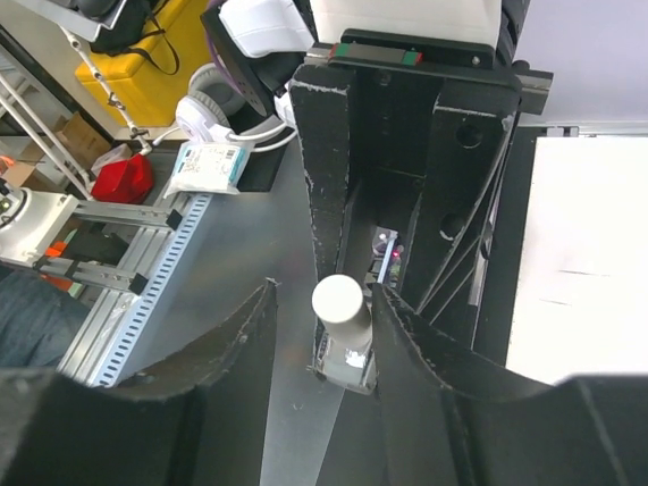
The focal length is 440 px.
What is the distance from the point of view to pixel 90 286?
767mm

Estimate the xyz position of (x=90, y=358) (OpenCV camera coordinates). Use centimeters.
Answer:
(-35.0, 17.2, 66.1)

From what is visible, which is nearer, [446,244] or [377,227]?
[446,244]

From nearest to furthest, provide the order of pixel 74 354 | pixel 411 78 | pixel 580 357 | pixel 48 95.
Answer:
1. pixel 411 78
2. pixel 580 357
3. pixel 74 354
4. pixel 48 95

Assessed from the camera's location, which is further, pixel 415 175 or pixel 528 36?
pixel 528 36

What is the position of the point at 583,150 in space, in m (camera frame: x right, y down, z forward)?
(0.344, -0.122, 0.578)

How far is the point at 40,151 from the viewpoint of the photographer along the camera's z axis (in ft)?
8.217

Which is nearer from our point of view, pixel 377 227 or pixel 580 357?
pixel 377 227

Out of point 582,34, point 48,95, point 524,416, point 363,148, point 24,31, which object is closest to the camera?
point 524,416

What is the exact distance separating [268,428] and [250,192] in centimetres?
37.6

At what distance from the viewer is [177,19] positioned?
228.6 centimetres

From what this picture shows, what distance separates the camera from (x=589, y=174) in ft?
1.827

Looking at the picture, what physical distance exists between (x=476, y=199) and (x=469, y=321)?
1.297ft

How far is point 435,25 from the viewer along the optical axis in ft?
0.442

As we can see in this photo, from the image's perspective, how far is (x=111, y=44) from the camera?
217.9 cm

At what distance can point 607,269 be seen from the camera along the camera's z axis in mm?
485

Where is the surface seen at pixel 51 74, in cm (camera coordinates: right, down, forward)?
(-141.5, -87.6, 229.2)

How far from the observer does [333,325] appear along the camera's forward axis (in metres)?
0.133

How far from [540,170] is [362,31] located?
52.0 cm

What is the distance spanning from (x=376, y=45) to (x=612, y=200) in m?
0.507

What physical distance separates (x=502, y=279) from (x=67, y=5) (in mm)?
593

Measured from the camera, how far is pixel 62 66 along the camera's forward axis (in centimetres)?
228.4

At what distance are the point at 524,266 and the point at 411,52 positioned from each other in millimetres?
444
